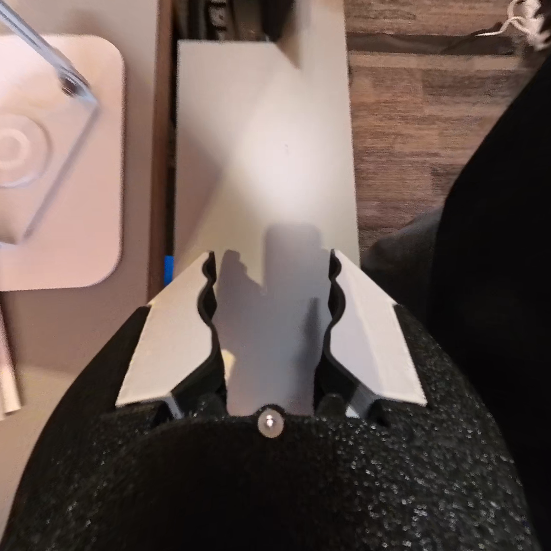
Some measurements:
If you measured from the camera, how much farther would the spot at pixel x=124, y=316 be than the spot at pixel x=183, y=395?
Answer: 12.4 cm
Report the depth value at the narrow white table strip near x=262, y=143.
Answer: 20.9 cm
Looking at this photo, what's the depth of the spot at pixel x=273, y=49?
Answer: 22.0 cm
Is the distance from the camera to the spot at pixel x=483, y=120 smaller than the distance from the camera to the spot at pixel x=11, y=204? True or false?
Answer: false
